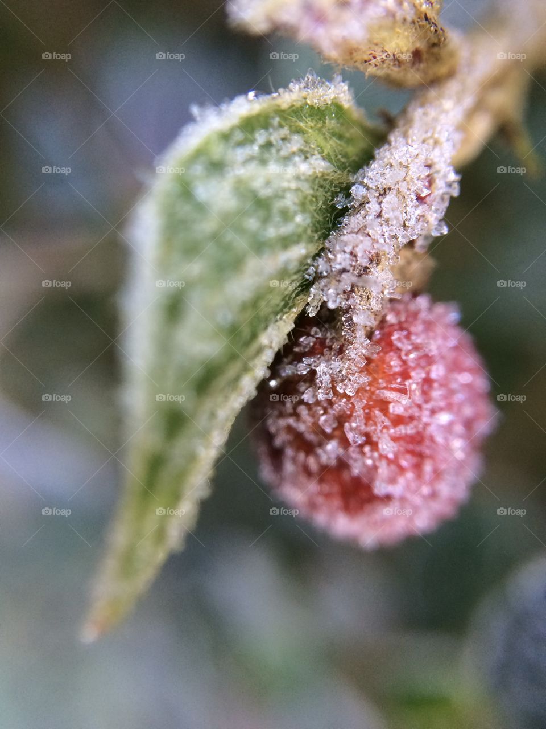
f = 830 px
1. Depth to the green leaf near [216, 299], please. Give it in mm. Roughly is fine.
around 25 millimeters
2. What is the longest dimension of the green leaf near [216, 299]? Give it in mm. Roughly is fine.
around 19 millimeters
